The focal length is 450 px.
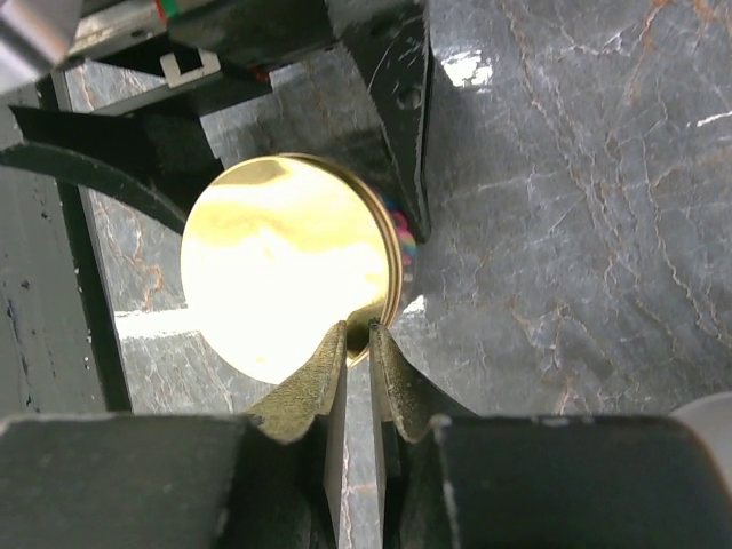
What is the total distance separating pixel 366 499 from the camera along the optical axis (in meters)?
0.24

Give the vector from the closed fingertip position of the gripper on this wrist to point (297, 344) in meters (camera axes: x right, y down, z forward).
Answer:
(-0.021, 0.004, 0.008)

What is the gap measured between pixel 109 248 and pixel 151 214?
0.12 meters

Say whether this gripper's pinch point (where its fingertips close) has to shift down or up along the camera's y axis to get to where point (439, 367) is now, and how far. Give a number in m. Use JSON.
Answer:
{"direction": "down", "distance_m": 0.024}

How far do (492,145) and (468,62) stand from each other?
0.04 metres

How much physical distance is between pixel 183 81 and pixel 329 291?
0.09 metres

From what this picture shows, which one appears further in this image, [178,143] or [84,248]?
[84,248]

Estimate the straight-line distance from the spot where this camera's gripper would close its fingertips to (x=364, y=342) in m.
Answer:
0.003

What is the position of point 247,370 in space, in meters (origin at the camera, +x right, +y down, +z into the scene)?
(-0.043, 0.035, 0.167)

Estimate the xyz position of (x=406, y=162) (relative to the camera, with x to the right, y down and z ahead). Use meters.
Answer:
(0.015, -0.040, 0.158)

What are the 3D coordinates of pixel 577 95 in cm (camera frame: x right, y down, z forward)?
(8.7, -7.3, 18.1)

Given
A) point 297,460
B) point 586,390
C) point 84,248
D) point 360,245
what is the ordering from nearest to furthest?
1. point 297,460
2. point 360,245
3. point 586,390
4. point 84,248

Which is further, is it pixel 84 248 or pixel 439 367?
pixel 84 248

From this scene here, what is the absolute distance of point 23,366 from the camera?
30.4cm

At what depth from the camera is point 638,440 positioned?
3.3 cm

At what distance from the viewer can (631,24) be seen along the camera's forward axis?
0.17 metres

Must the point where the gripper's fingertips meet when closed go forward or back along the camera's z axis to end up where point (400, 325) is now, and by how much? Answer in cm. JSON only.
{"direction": "forward", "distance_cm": 7.0}

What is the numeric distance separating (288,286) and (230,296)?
0.03m

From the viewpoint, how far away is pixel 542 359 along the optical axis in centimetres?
20.1

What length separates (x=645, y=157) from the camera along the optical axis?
0.18m

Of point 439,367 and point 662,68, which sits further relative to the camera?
point 439,367

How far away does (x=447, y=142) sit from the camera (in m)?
0.20

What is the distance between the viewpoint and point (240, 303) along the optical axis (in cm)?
16.2

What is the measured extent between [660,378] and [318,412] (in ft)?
0.56

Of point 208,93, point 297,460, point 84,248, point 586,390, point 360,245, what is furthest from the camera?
point 84,248

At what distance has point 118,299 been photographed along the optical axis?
272 mm

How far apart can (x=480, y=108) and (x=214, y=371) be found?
0.20 m
